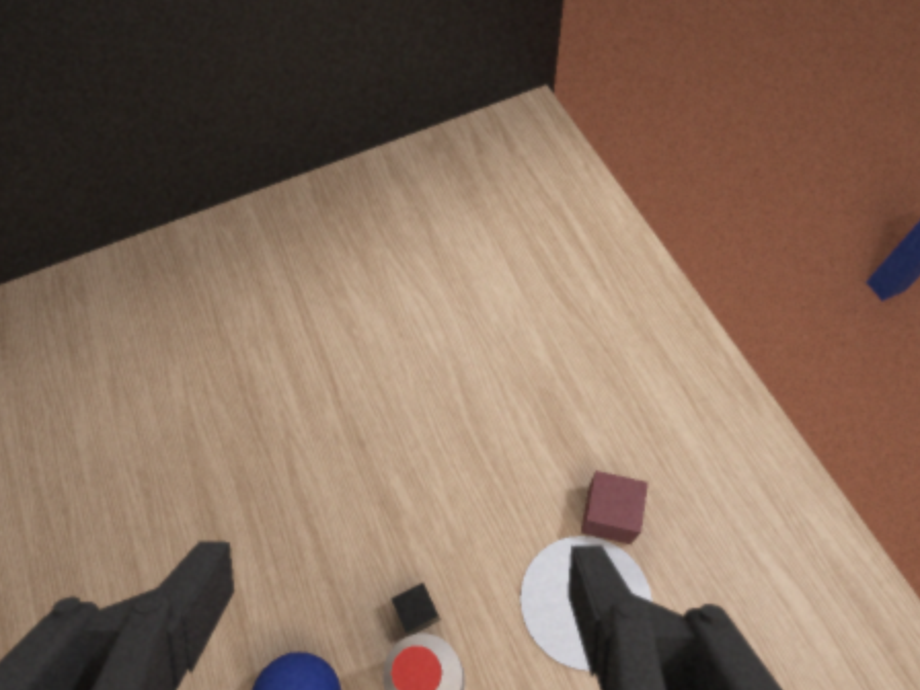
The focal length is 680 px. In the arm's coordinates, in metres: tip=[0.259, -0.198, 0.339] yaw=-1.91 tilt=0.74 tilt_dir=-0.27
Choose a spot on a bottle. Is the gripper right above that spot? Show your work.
Bottle: pixel (424, 676)
Going straight down, the gripper lands at: (456, 663)
Gap right in the picture ~ -0.018 m
Gap up in the picture ~ -0.009 m
Picture right, in the arm's axes = (cos(yaw), sin(yaw)) = (cos(-1.91), sin(-1.91)) = (-0.333, -0.943)
Picture up, in the arm's axes = (-sin(yaw), cos(yaw)) = (0.943, -0.333)
Move = gap right * picture right + gap up * picture up = -0.018 * (-0.333, -0.943) + (-0.009) * (0.943, -0.333) = (-0.002, 0.020) m
Target = tip + move = (0.259, -0.198) + (-0.002, 0.020) = (0.257, -0.178) m
Length of the move = sqrt((-0.002)**2 + 0.020**2) = 0.02010 m
Lined up (within 0.02 m)? 0.02010 >= 0.02, so no
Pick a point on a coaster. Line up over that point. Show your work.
Coaster: pixel (551, 598)
Going straight down, the gripper lands at: (456, 663)
Gap right in the picture ~ 0.073 m
Gap up in the picture ~ 0.055 m
Picture right, in the arm's axes = (cos(yaw), sin(yaw)) = (cos(-1.91), sin(-1.91)) = (-0.333, -0.943)
Picture up, in the arm's axes = (-sin(yaw), cos(yaw)) = (0.943, -0.333)
Move = gap right * picture right + gap up * picture up = 0.073 * (-0.333, -0.943) + 0.055 * (0.943, -0.333) = (0.028, -0.087) m
Target = tip + move = (0.259, -0.198) + (0.028, -0.087) = (0.287, -0.285) m
Length of the move = sqrt(0.028**2 + (-0.087)**2) = 0.091 m
Lined up before moving (within 0.02 m)? 0.091 >= 0.02, so no
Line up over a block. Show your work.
Block: pixel (615, 508)
Going straight down, the gripper lands at: (456, 663)
Gap right in the picture ~ 0.123 m
Gap up in the picture ~ 0.120 m
Picture right, in the arm's axes = (cos(yaw), sin(yaw)) = (cos(-1.91), sin(-1.91)) = (-0.333, -0.943)
Picture up, in the arm's axes = (-sin(yaw), cos(yaw)) = (0.943, -0.333)
Move = gap right * picture right + gap up * picture up = 0.123 * (-0.333, -0.943) + 0.120 * (0.943, -0.333) = (0.072, -0.156) m
Target = tip + move = (0.259, -0.198) + (0.072, -0.156) = (0.331, -0.354) m
Length of the move = sqrt(0.072**2 + (-0.156)**2) = 0.172 m
Lined up before moving (within 0.02 m)? 0.172 >= 0.02, so no
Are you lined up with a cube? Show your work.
Cube: pixel (415, 608)
Going straight down, the gripper lands at: (456, 663)
Gap right in the picture ~ -0.035 m
Gap up in the picture ~ 0.044 m
Picture right, in the arm's axes = (cos(yaw), sin(yaw)) = (cos(-1.91), sin(-1.91)) = (-0.333, -0.943)
Picture up, in the arm's axes = (-sin(yaw), cos(yaw)) = (0.943, -0.333)
Move = gap right * picture right + gap up * picture up = -0.035 * (-0.333, -0.943) + 0.044 * (0.943, -0.333) = (0.053, 0.018) m
Target = tip + move = (0.259, -0.198) + (0.053, 0.018) = (0.312, -0.180) m
Length of the move = sqrt(0.053**2 + 0.018**2) = 0.056 m
Lined up (within 0.02 m)? 0.056 >= 0.02, so no
